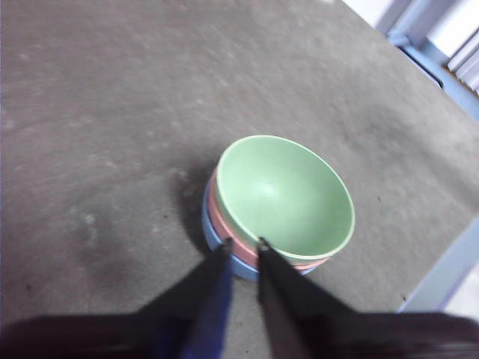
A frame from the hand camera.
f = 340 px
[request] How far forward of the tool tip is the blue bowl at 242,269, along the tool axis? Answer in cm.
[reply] roughly 15.2 cm
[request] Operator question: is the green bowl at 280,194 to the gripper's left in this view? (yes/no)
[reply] no
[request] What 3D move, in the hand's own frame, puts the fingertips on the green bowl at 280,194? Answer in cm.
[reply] right by 4.3 cm, down by 9.2 cm, forward by 27.1 cm
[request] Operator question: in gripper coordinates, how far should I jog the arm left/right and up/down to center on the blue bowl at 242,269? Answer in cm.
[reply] left by 0.3 cm, down by 11.7 cm
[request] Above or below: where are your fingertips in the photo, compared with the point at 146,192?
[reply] below
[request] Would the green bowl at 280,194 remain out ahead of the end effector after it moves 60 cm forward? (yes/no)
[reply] no
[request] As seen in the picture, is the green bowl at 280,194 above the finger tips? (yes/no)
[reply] yes
